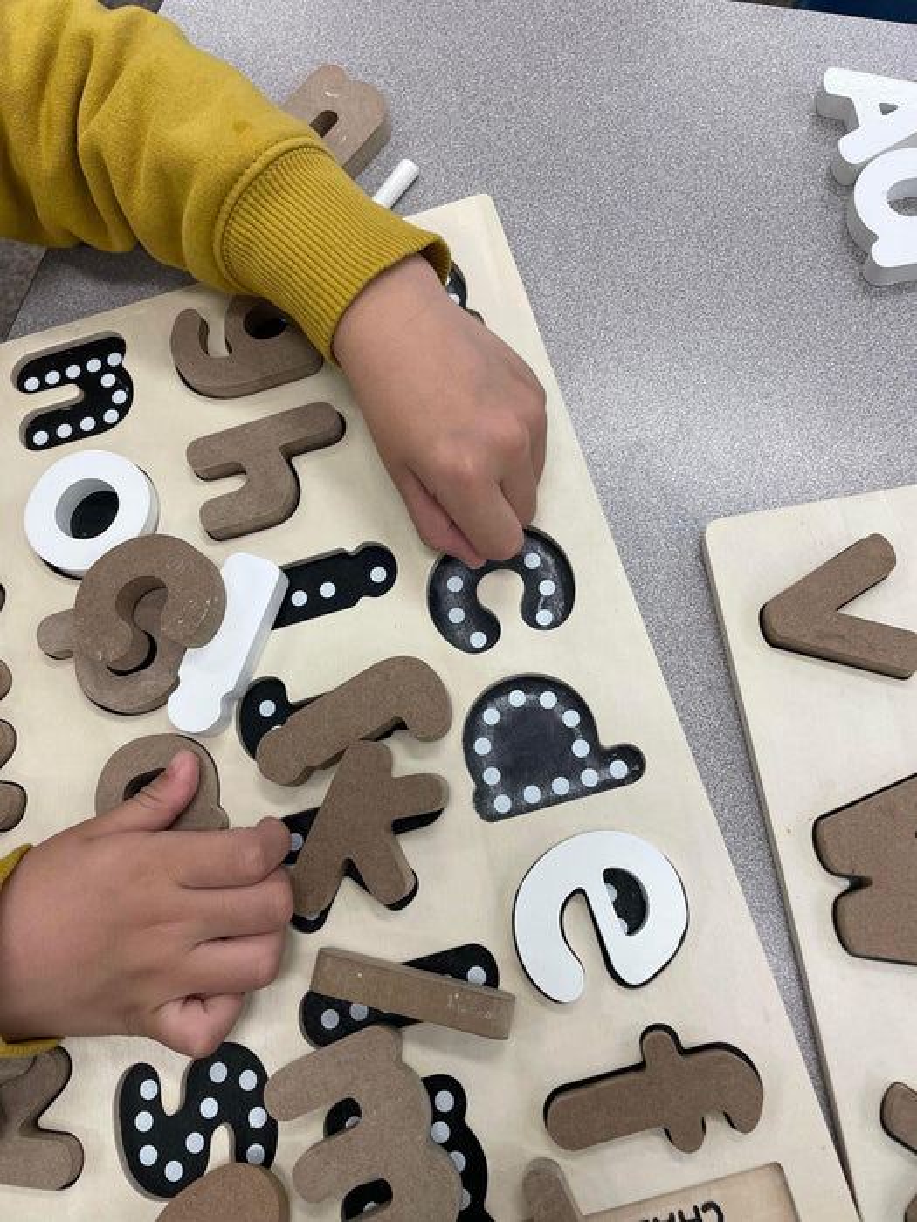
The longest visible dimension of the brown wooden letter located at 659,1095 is 2.5 in.
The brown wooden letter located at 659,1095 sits 12.9 in from the camera.
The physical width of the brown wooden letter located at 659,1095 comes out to 1.5 in.
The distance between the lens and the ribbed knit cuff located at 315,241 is 14.8 in.
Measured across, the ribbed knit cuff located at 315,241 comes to 3.1 in.
